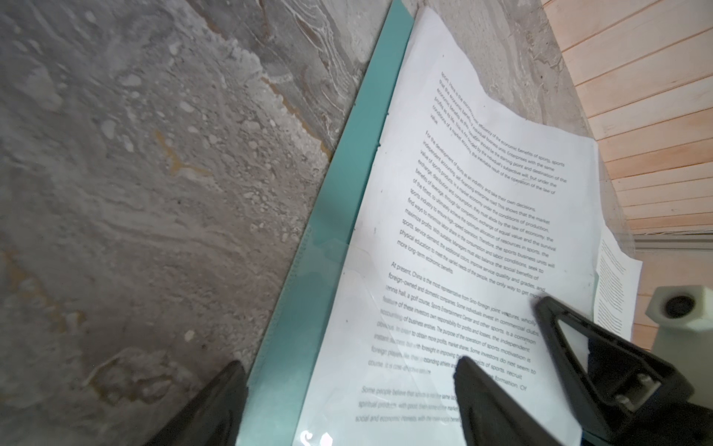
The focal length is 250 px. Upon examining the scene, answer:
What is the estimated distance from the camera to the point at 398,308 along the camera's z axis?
143 mm

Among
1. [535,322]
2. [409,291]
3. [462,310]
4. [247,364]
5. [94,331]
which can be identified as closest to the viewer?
[94,331]

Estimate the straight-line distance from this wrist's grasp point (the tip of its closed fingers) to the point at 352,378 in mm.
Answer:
36

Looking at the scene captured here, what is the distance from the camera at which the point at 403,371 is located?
0.467 feet

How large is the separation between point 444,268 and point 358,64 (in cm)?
12.7

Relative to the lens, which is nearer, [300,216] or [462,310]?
[300,216]

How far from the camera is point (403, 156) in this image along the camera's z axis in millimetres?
151

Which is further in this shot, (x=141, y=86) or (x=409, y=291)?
(x=409, y=291)

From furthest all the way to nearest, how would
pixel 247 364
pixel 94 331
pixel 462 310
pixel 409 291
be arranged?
pixel 462 310 > pixel 409 291 > pixel 247 364 > pixel 94 331

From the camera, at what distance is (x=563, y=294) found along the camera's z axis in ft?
0.68

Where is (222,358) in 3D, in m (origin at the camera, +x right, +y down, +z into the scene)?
(-0.048, 0.045, 0.094)

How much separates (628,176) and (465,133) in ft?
1.99

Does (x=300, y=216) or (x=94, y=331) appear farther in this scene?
(x=300, y=216)

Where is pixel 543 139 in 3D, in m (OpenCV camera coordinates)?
(0.184, -0.080, 0.237)

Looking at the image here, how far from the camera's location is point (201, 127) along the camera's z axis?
0.09 m

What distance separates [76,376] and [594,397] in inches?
10.41

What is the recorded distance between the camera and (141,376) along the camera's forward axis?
3.17 inches

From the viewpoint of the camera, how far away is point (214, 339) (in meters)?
0.09

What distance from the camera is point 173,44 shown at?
0.09 metres

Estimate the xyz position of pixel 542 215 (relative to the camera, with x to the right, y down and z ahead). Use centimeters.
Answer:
(16.6, -1.1, 21.4)

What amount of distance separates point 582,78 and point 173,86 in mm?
561

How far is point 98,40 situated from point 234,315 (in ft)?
0.31

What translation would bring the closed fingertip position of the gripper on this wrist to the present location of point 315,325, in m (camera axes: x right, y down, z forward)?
(-0.015, -0.009, 0.022)

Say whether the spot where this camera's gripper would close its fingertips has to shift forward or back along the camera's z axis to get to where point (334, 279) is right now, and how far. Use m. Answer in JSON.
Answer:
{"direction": "forward", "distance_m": 0.028}

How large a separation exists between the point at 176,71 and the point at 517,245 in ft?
0.78

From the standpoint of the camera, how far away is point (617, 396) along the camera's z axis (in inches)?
6.41

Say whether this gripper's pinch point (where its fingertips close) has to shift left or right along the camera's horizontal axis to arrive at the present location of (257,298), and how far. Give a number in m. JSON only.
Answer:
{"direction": "left", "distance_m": 0.037}
